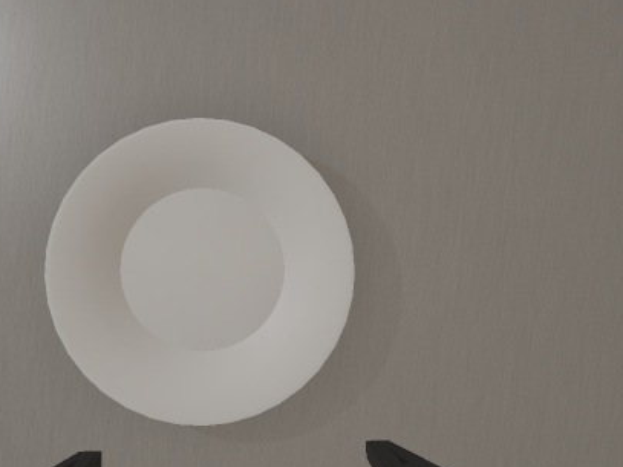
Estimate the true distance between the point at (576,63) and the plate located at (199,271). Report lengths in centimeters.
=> 23.3 centimeters
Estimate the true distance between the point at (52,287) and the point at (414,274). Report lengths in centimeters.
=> 18.9 centimeters
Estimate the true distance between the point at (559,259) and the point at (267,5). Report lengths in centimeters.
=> 21.1 centimeters
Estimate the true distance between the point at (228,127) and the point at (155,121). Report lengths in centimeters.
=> 4.3 centimeters
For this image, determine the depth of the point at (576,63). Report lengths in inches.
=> 11.4 inches
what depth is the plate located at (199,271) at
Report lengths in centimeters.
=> 25.5 centimeters
